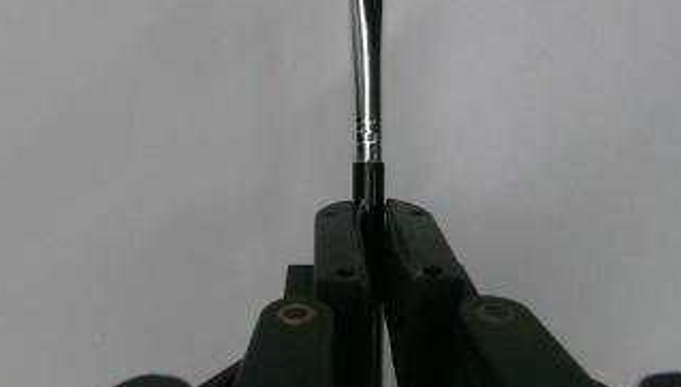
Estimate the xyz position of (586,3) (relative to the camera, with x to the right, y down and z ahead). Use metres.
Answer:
(0.076, -0.059, 0.149)

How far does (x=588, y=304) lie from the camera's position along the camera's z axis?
5.29 inches

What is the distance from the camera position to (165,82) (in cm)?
14.6

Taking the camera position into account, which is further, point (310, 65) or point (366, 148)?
point (310, 65)

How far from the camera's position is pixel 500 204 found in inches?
5.48

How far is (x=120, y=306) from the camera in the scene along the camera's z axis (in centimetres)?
13.5

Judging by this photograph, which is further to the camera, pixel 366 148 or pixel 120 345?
pixel 120 345

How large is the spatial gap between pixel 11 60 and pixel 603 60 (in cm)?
18.7

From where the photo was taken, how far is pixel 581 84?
0.474 feet

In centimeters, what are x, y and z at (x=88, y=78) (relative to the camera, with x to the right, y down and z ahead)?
(-8.1, -3.7, 14.7)

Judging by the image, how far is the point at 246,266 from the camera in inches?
5.40

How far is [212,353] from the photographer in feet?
0.437

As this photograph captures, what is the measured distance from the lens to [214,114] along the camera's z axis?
0.144 meters

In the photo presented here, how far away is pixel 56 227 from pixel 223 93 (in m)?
0.066

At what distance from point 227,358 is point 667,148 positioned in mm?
144

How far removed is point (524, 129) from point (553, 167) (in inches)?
0.57

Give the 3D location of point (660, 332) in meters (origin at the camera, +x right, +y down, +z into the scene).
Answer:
(0.091, 0.040, 0.133)

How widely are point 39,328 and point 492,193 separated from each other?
142mm

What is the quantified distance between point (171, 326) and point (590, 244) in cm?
12.6

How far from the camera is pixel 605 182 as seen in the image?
14.0cm
